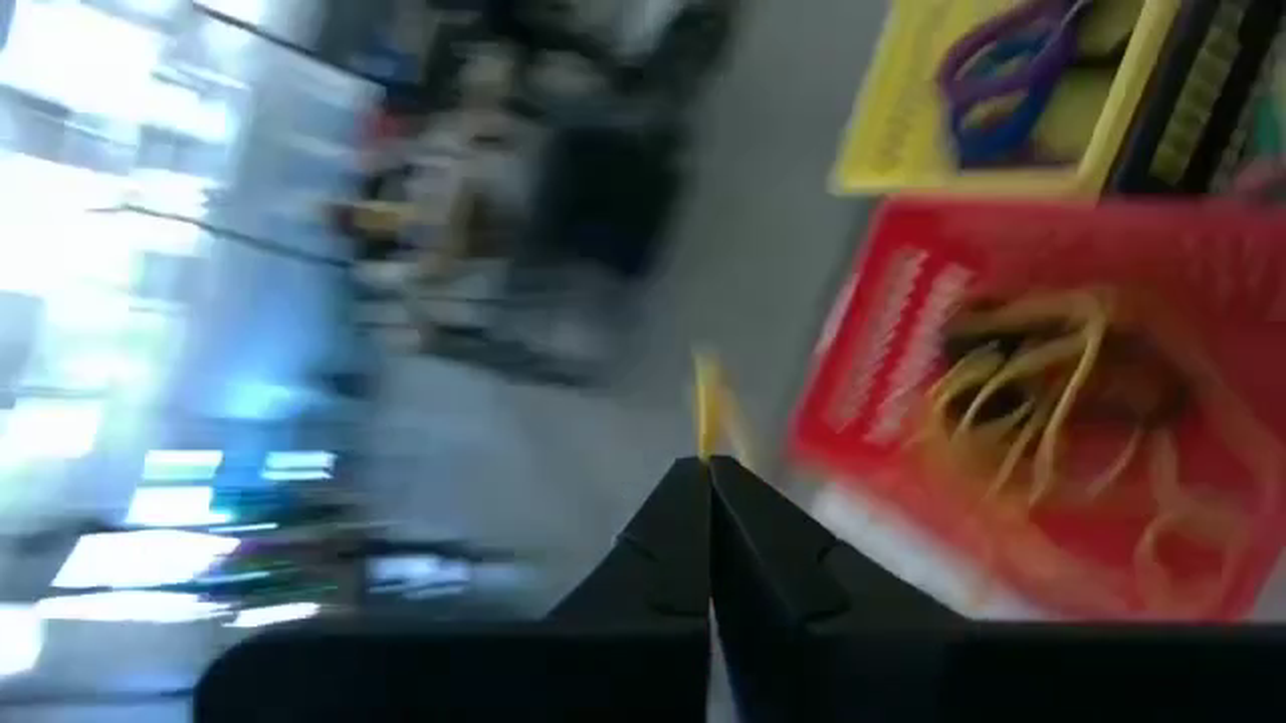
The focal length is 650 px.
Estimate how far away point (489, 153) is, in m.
2.061
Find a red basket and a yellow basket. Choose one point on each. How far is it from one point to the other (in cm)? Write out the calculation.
Red basket: at (1194, 258), depth ≈ 17.8 cm
Yellow basket: at (899, 153), depth ≈ 28.7 cm
Gap across the image ≈ 7.6 cm
Depth gap = 28.7 - 17.8 = 10.9 cm
Total distance = √(gap across the image² + depth gap²) = √(7.6² + 10.9²) = 13.3 cm
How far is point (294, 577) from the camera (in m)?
3.158
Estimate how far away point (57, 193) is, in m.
2.890
